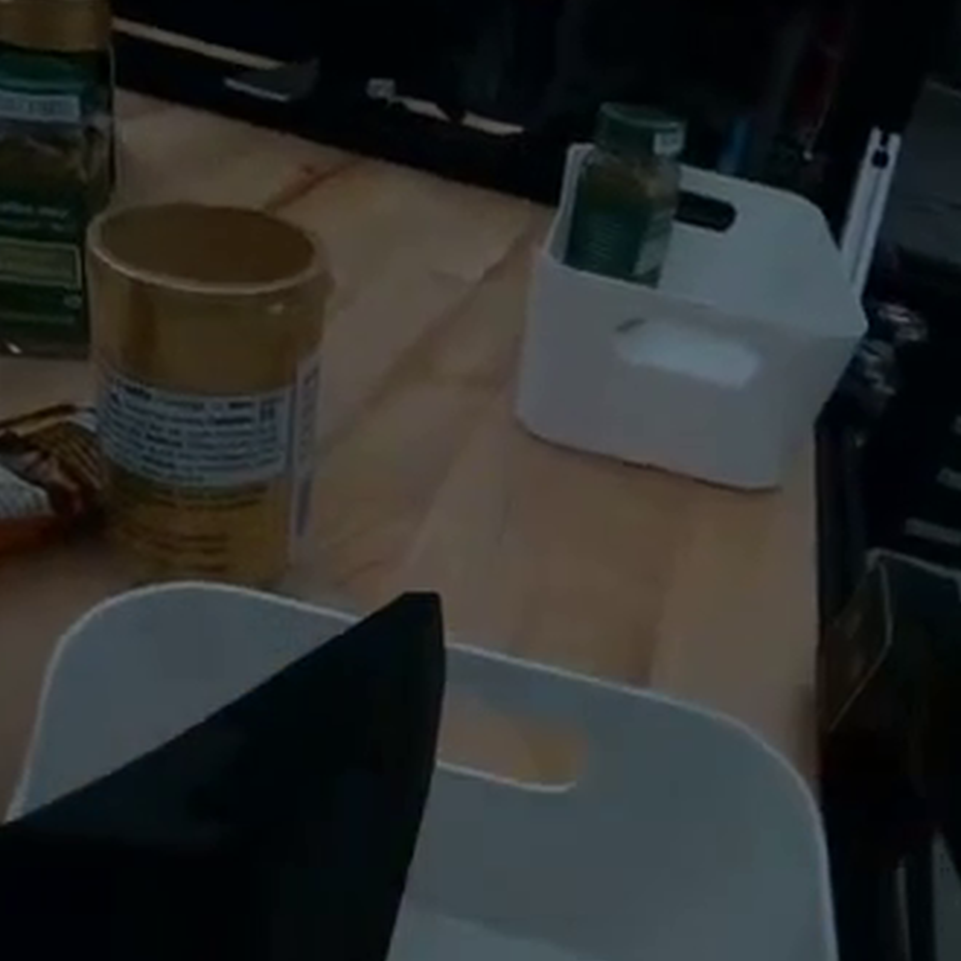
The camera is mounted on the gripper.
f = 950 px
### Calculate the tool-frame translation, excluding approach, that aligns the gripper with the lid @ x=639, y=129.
right 1.5 centimeters; up 5.4 centimeters

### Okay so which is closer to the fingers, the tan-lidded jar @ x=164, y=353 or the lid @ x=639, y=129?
the tan-lidded jar

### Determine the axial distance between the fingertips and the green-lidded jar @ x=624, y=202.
about 39.6 centimeters

